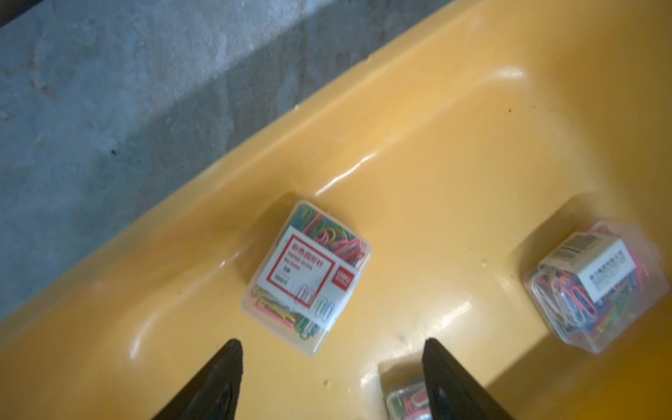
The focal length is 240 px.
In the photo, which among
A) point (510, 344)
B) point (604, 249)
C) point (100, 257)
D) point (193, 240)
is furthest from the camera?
point (510, 344)

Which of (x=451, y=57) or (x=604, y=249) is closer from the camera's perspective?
(x=451, y=57)

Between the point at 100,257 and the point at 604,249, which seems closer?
the point at 100,257

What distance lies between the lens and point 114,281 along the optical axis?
0.096m

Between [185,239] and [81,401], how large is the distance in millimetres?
99

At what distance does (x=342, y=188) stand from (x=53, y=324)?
5.65 inches

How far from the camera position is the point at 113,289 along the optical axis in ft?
0.337

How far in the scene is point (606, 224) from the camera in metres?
0.158

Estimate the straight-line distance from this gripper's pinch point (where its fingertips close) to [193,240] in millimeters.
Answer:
79

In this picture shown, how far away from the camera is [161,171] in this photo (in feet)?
0.496

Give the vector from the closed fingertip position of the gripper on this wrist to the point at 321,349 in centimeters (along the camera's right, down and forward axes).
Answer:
(-0.7, 3.4, 6.2)

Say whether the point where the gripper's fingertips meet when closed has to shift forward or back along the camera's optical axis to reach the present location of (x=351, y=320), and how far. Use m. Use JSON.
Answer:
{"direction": "forward", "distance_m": 0.063}

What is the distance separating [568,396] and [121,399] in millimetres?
293

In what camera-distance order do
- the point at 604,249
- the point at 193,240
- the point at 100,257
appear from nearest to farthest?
the point at 100,257
the point at 193,240
the point at 604,249

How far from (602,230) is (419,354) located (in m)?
0.145

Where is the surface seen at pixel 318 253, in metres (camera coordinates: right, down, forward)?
(-0.007, 0.020, 0.131)

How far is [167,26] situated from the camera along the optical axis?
0.152m

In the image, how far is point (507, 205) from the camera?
0.163 metres

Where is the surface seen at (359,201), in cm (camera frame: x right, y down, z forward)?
(1.9, -0.8, 15.8)

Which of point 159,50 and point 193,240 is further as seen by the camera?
point 159,50

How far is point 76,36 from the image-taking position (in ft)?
0.488

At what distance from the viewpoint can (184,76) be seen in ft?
0.498

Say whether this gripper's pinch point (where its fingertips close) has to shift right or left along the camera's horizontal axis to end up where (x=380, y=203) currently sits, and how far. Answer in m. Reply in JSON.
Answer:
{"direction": "right", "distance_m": 0.033}

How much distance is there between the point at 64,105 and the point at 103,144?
32 mm

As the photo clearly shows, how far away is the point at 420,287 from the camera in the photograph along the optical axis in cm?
16.1

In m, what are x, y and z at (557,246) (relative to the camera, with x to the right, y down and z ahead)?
(0.160, 0.021, 0.166)

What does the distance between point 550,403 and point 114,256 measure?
0.274 m
